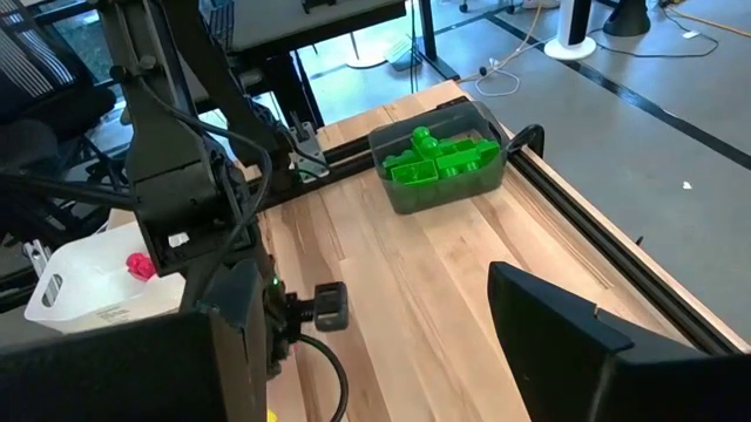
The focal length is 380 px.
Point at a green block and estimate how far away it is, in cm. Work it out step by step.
Position in the image: (418, 174)
Edge pixels: (394, 179), (435, 169)
Size in pixels = sqrt((435 - 394)^2 + (179 - 169)^2) = 42 px
True size ≈ 6.2 cm
Distance from the camera = focal length * true size / size in pixels = 380 * 6.2 / 42 = 56.1 cm
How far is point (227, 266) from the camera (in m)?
0.294
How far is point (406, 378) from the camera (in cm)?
42.9
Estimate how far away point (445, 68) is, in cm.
256.4
